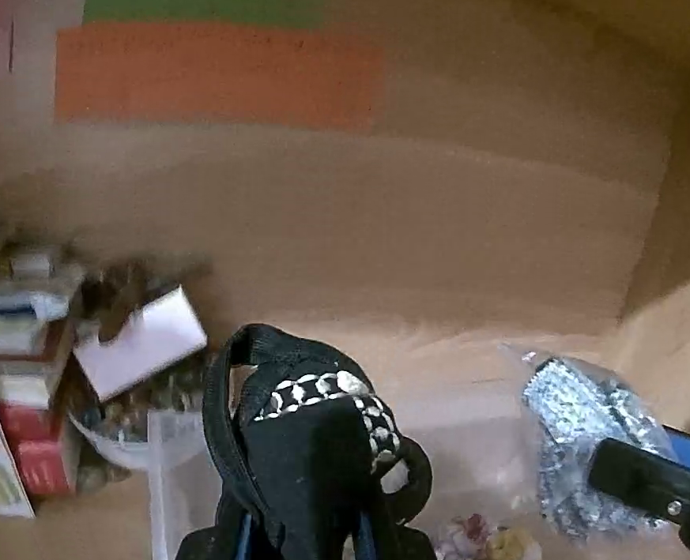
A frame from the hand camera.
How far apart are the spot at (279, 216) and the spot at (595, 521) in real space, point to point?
26.1 cm.
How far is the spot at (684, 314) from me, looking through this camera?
39.3 cm.
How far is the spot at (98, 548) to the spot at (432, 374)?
30.9 cm.
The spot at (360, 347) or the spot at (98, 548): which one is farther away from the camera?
The spot at (360, 347).
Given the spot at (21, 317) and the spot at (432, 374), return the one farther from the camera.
The spot at (432, 374).
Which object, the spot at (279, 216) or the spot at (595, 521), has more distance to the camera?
The spot at (279, 216).
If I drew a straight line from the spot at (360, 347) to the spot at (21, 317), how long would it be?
26.2 cm.
